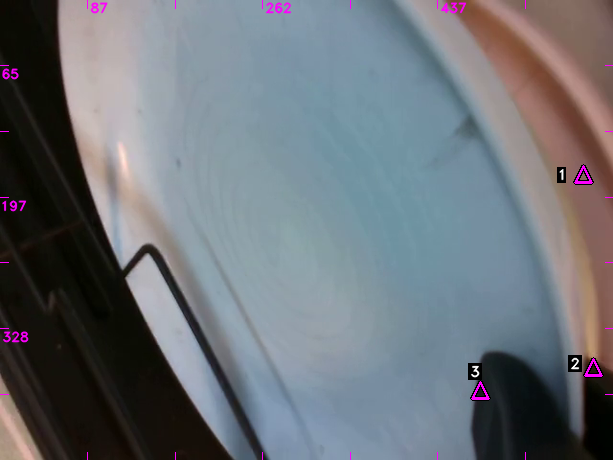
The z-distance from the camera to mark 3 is 0.112m.
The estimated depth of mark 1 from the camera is 0.164m.
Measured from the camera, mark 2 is 0.105m away.
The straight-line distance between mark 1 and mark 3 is 0.083m.
